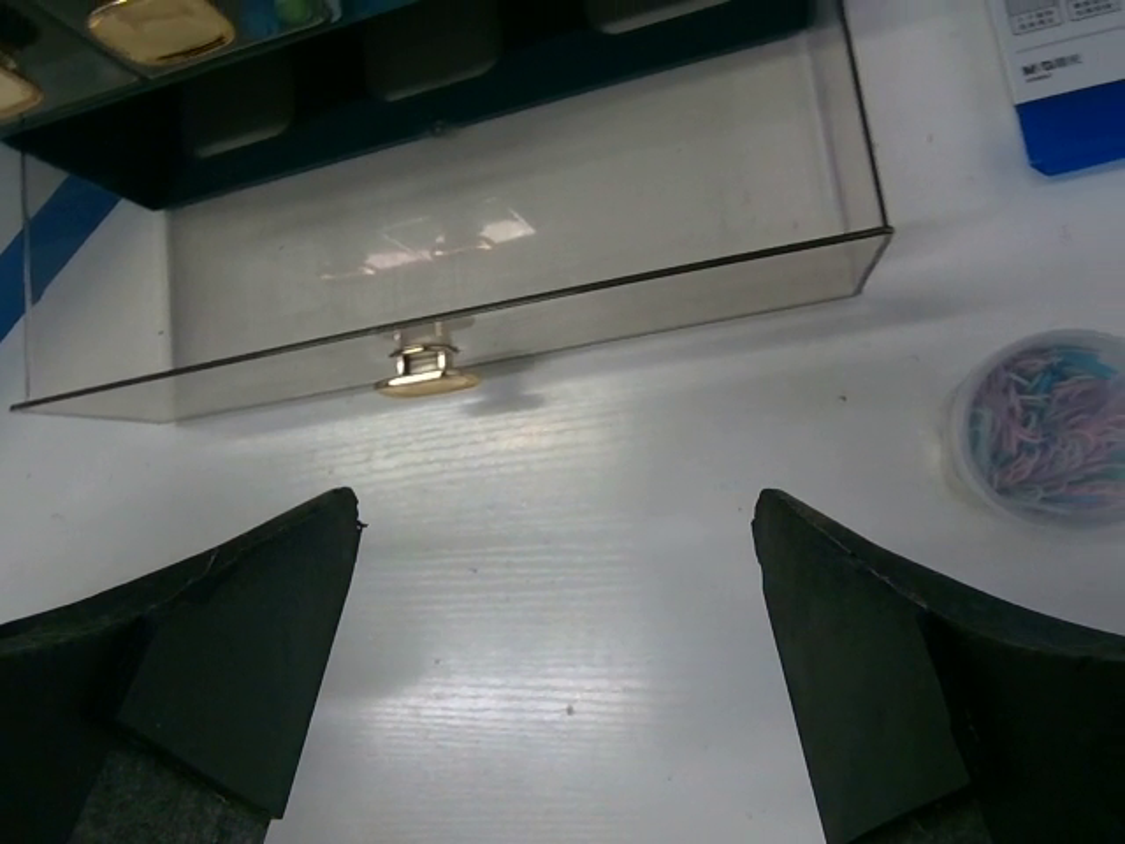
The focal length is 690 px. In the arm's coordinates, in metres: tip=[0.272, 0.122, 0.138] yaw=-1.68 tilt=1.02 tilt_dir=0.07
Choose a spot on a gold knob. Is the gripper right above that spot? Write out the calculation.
Gold knob: pixel (424, 366)
Going straight down, the gripper lands at: (660, 503)
Gap right in the image ≈ -0.080 m
Gap up in the image ≈ 0.051 m
Image right, in the arm's axes = (cos(yaw), sin(yaw)) = (cos(-1.68), sin(-1.68)) = (-0.109, -0.994)
Image up, in the arm's axes = (-sin(yaw), cos(yaw)) = (0.994, -0.109)
Move = gap right · image right + gap up · image up = -0.080 · (-0.109, -0.994) + 0.051 · (0.994, -0.109) = (0.059, 0.074) m
Target = tip + move = (0.272, 0.122) + (0.059, 0.074) = (0.331, 0.196) m
Length of the move = √(0.059² + 0.074²) = 0.095 m
Lined up (within 0.02 m)? 0.095 ≥ 0.02, so no
